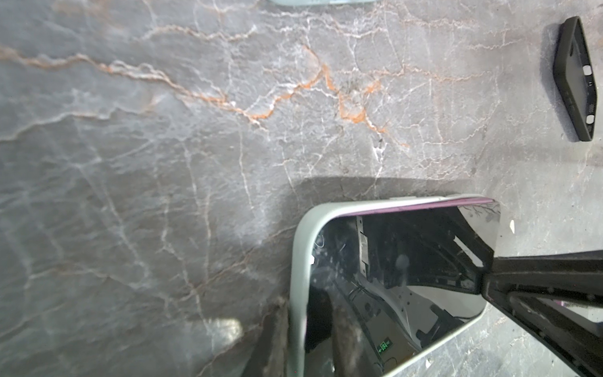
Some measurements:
Who's farther from the camera here, the surface at 27,297 or the pale green phone case at 297,260? Answer: The pale green phone case at 297,260 lies farther out.
Estimate the distance between the camera and the surface at 230,0. Report lengths in cm. Answer: It's roughly 8.3 cm from the lens.
how far between the pale green phone case at 297,260 and the surface at 492,308
Report lengths in cm. Answer: My estimate is 19.2 cm.
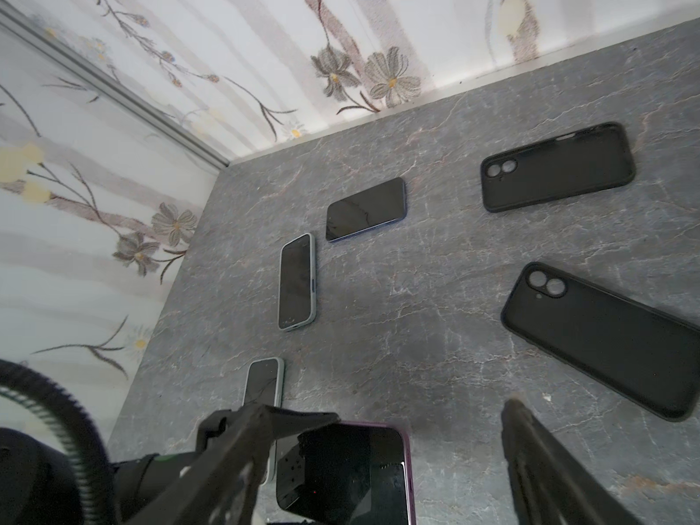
Who's farther from the camera here, the surface at 512,104 or the phone case at 611,336? Answer: The surface at 512,104 lies farther out.
Estimate the distance between the camera and the surface at 151,82. Report lengths in cm. Answer: It's roughly 70.2 cm from the lens.
how far between the surface at 500,229 and the phone case at 611,336
Report lengths in cm. Answer: My estimate is 14.5 cm.
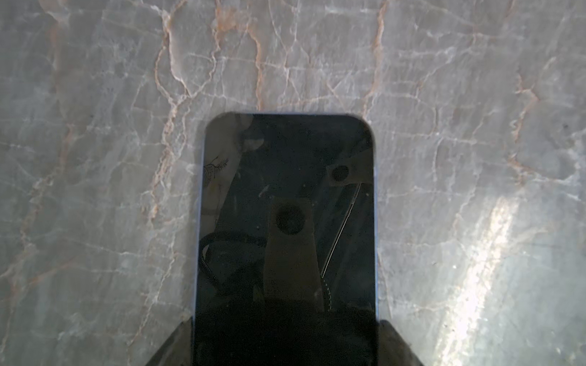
Estimate the distance between the camera and the phone at 287,211. Report lengths in cm. Answer: It's roughly 9.8 cm from the lens.
how far between the surface at 4,20 and the phone at 287,211
Report lengths in cm. Answer: My estimate is 16.0 cm.
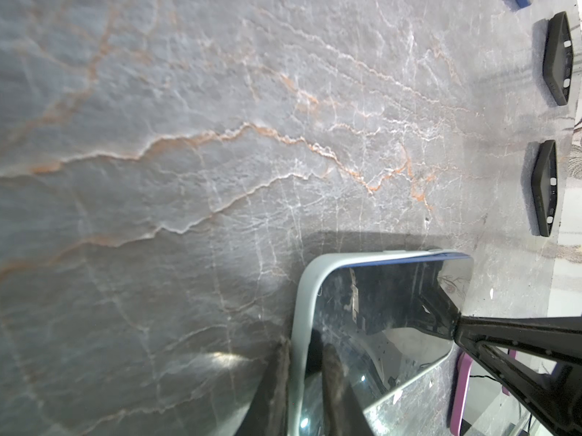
Estimate the distance between the camera and the pale grey phone case at 301,302. Report lengths in cm. Answer: It's roughly 9.5 cm from the lens.
how far between the surface at 230,49 and the pale grey phone case at 301,302
Report lengths in cm. Answer: My estimate is 8.5 cm.
